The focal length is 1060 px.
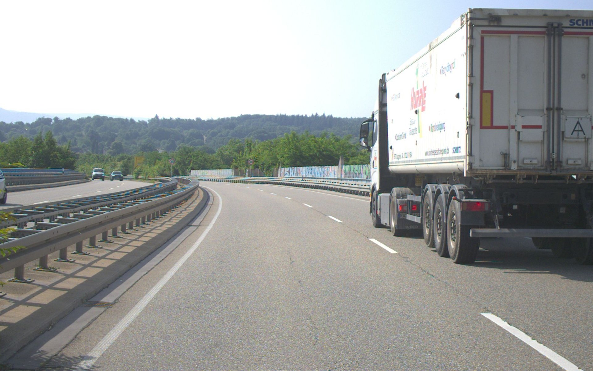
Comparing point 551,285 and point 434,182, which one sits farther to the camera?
point 434,182

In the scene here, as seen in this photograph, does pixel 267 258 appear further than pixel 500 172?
Yes

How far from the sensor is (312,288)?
43.9 feet

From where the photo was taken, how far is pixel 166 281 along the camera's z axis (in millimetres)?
13928

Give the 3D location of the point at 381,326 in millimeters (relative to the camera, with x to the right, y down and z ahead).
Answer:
(846, 1397, 10300)

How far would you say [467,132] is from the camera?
16.2 meters

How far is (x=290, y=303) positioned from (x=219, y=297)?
3.03ft

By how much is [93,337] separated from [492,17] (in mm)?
7644

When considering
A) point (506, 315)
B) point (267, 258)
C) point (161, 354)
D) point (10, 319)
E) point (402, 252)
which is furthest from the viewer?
point (402, 252)

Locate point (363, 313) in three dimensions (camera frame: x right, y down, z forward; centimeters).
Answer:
(73, 138, 1110)

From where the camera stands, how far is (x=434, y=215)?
22372 millimetres

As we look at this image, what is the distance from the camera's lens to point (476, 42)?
15.5 metres

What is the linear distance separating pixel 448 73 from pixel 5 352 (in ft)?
36.9

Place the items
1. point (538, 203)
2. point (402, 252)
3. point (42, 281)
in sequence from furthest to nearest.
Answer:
point (402, 252)
point (538, 203)
point (42, 281)

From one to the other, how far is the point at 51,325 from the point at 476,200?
794cm

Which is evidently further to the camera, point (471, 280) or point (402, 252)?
point (402, 252)

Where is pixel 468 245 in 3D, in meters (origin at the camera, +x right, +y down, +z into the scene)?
(2.58, 0.94, 15.68)

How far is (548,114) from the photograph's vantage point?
14.5 meters

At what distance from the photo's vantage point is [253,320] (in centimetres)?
1072

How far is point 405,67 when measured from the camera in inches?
931

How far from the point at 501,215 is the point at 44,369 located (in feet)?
28.1

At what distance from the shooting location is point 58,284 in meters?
12.5

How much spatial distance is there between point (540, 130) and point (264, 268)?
180 inches
